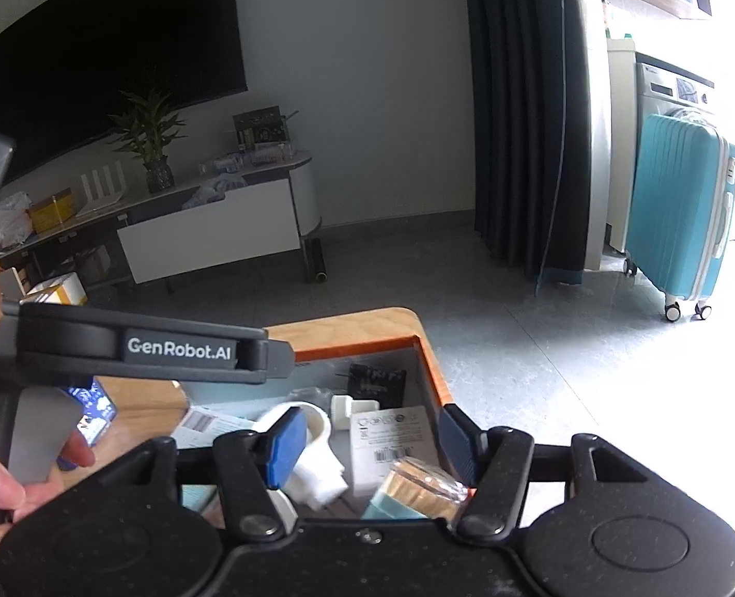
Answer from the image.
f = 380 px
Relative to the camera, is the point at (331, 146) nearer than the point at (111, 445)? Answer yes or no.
no

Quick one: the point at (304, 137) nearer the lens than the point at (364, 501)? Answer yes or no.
no

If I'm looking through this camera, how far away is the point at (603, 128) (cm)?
96.3 cm

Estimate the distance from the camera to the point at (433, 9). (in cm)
118.5 cm

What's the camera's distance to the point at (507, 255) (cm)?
132.2 cm

